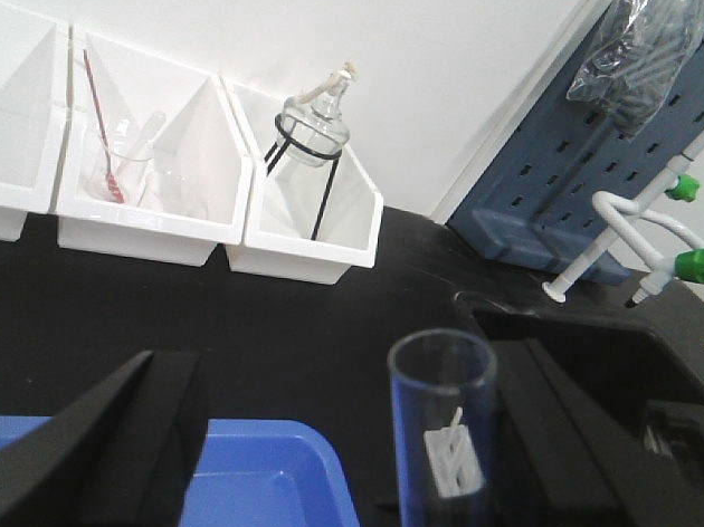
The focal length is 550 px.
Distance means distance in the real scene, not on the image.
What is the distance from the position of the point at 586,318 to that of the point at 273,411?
2.134 feet

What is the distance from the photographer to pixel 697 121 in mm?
950

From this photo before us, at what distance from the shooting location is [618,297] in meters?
1.080

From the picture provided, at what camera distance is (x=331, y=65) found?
0.670 meters

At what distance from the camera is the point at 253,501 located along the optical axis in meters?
0.387

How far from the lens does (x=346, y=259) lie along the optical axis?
0.576 metres

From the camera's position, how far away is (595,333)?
0.940m

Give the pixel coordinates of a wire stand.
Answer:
[325, 198]

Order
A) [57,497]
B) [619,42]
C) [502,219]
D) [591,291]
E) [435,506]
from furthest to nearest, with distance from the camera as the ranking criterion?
[591,291] > [502,219] > [619,42] > [435,506] > [57,497]

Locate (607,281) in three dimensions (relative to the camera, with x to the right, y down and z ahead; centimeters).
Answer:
(47.8, 3.4, 105.5)

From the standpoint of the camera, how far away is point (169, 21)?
22.39 inches

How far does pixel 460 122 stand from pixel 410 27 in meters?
0.181

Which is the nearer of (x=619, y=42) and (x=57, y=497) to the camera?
(x=57, y=497)

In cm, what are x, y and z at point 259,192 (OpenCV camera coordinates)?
(-8.7, -6.7, 51.3)

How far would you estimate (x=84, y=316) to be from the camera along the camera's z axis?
0.431m

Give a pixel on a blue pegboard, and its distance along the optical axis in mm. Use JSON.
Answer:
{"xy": [597, 153], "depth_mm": 915}

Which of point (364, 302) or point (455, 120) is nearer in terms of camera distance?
point (364, 302)

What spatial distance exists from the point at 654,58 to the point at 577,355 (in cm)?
48.1

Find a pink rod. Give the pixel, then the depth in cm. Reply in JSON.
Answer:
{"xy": [114, 187], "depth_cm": 53.0}

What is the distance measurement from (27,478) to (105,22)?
58.9cm
